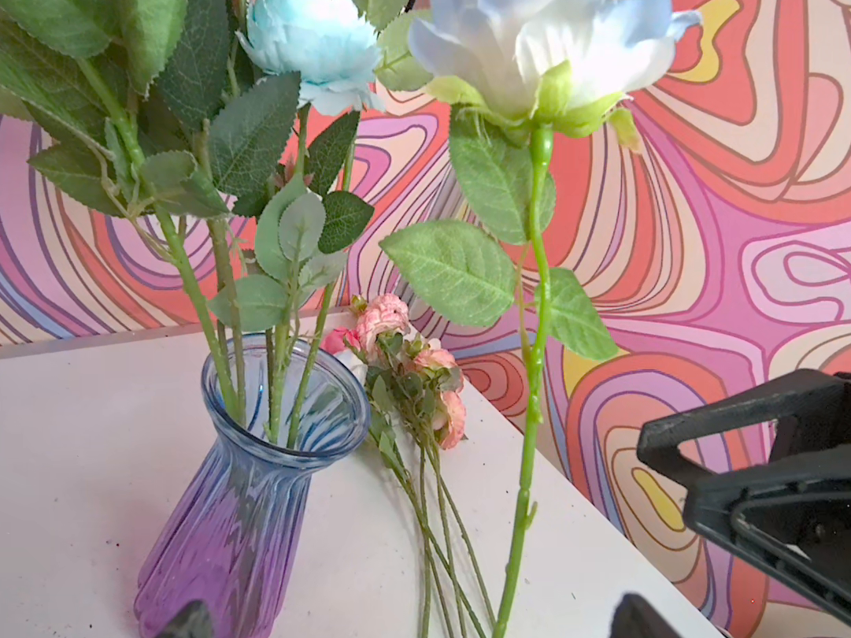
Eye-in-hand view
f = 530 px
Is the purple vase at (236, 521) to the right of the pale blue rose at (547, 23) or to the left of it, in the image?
left
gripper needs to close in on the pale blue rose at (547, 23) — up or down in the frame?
up
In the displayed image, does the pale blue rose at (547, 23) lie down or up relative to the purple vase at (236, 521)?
up
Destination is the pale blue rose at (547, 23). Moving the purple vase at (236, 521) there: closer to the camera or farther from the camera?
closer
